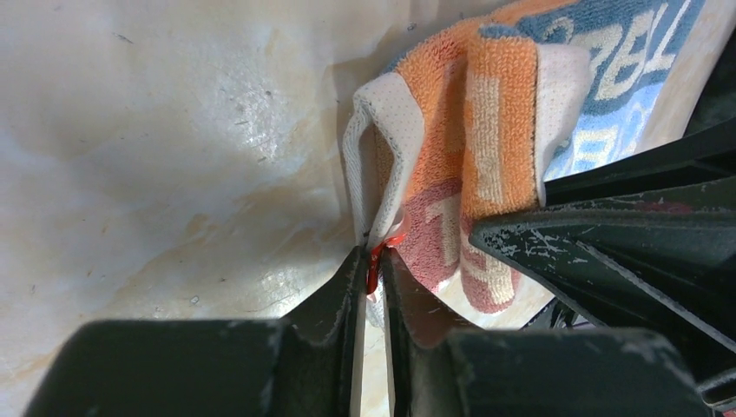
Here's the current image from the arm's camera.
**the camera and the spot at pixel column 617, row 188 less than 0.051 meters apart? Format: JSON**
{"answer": false}

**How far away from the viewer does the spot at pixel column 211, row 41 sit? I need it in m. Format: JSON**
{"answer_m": 0.085}

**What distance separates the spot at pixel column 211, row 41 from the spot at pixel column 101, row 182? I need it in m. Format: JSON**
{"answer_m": 0.040}

